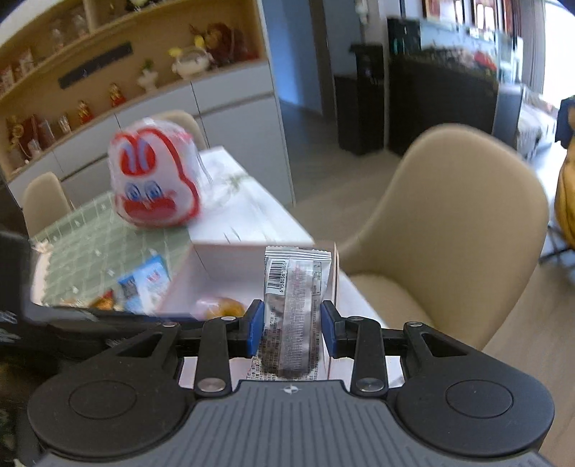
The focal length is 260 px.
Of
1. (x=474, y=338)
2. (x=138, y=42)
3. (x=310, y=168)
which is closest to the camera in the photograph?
(x=474, y=338)

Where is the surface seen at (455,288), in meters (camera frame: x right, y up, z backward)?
(0.334, -0.095, -0.464)

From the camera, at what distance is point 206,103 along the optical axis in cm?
119.6

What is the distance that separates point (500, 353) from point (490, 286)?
89.1 cm

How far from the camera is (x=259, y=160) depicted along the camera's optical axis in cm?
151.1

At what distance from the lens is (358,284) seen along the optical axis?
0.740 meters

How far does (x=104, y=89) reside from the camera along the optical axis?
42.28 inches

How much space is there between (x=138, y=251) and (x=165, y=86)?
1.139 metres

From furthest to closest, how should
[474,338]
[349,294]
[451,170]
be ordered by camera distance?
[451,170] → [474,338] → [349,294]

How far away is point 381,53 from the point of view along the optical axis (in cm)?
165.1

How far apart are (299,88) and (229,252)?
3.406 m

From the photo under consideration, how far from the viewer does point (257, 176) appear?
1.570 metres

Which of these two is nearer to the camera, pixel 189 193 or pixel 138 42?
pixel 189 193

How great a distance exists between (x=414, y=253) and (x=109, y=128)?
1429 millimetres

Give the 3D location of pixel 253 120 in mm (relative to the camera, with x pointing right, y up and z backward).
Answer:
(-207, 664, -1347)

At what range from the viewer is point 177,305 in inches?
12.14

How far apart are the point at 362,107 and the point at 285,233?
193.1 centimetres

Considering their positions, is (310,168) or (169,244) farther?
(310,168)

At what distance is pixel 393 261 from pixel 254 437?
2.281ft

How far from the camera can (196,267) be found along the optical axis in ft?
1.156

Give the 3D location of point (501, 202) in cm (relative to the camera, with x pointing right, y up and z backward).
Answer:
(36.9, 7.0, -36.1)

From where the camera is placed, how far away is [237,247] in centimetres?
33.6

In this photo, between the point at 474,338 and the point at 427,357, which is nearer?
the point at 427,357
